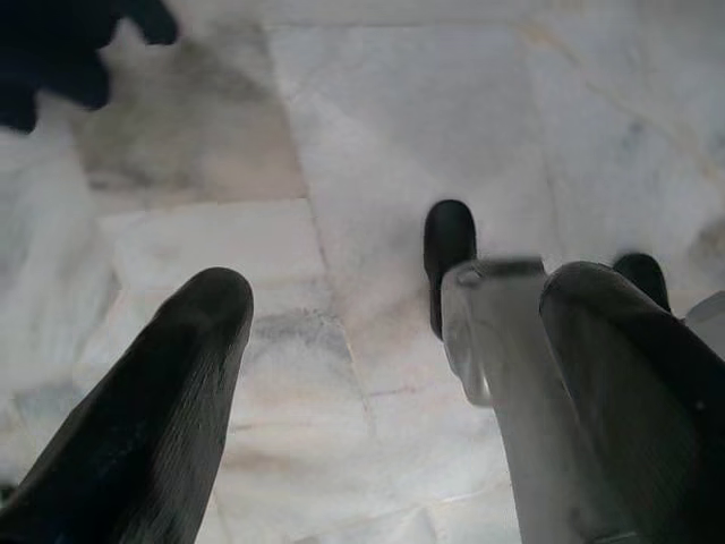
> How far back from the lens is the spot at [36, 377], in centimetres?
67.6cm.
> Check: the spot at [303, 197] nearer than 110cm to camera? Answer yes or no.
Yes.
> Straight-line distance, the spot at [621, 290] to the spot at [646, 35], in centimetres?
62.0cm.
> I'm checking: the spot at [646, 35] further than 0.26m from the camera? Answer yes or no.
Yes.
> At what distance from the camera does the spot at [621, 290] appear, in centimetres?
8.6cm.
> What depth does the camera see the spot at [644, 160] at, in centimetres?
57.1cm.
